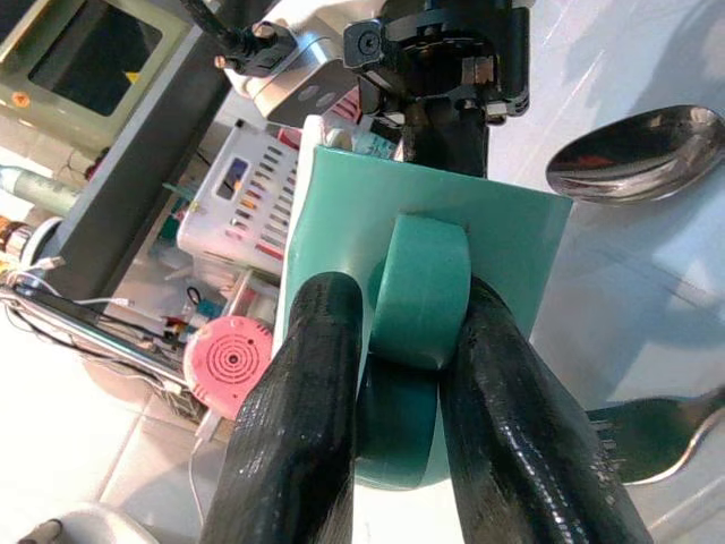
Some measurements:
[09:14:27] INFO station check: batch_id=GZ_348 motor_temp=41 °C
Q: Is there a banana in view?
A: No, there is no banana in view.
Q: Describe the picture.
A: Two black gripper fingers hold the handle of a teal object above a pale surface with a metal spoon and fork, with a white basket, a round pink item and cables off to the left.
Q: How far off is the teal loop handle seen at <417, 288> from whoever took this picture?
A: 7.7 cm
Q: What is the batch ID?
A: The batch ID is GZ_348.
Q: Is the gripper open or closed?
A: Partly closed, around a teal handle
